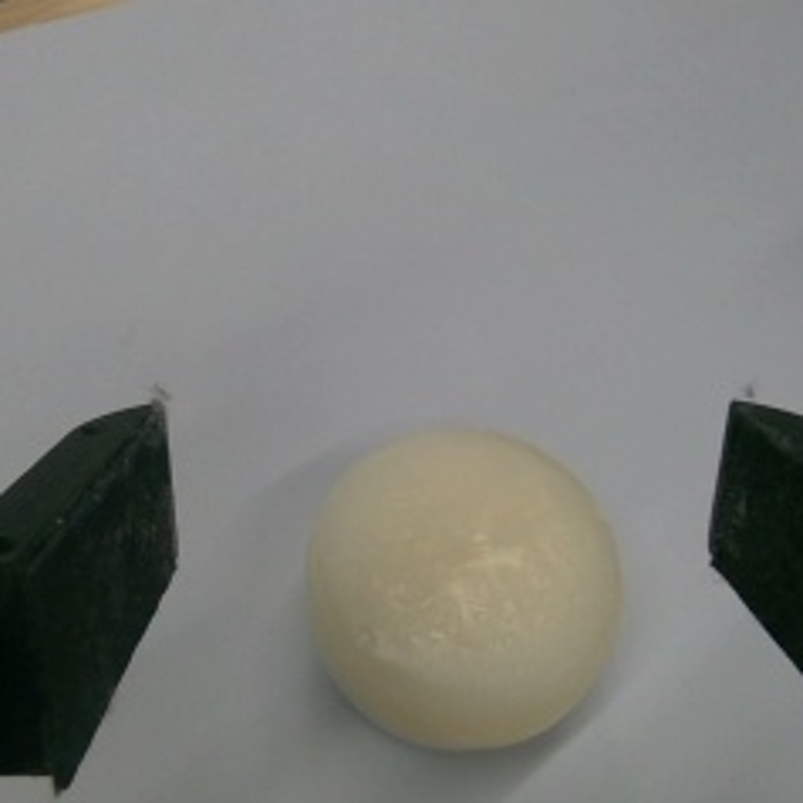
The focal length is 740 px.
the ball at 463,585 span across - 6.3 cm
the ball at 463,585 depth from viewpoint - 14.3 cm
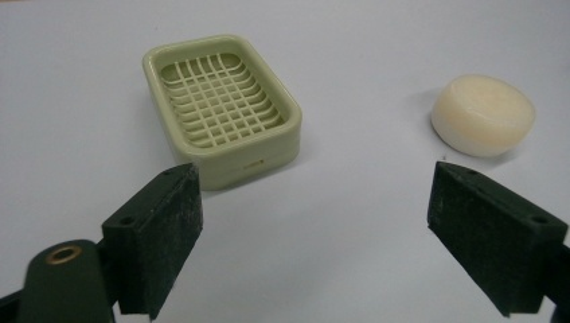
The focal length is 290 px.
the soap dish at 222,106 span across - 8.3 cm
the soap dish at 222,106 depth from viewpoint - 21.0 cm
